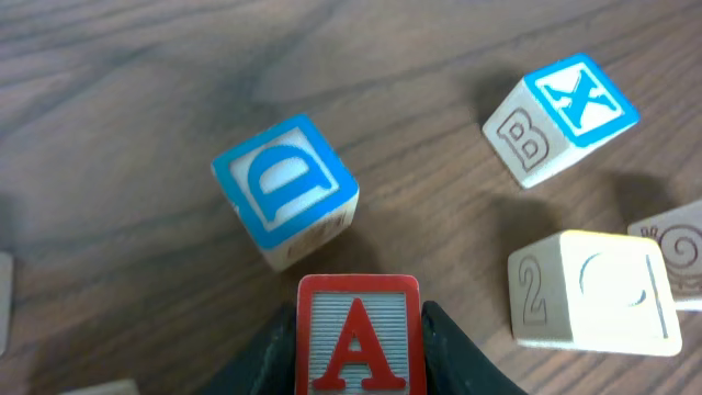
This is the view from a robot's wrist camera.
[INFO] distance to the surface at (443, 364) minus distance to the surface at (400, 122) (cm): -7.3
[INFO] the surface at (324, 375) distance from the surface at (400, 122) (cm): 9.6
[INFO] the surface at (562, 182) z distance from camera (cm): 13.7
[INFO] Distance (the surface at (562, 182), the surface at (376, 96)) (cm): 8.0
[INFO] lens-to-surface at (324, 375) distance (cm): 7.6
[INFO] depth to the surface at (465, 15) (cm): 16.5
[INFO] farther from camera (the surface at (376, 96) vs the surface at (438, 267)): surface at (376, 96)
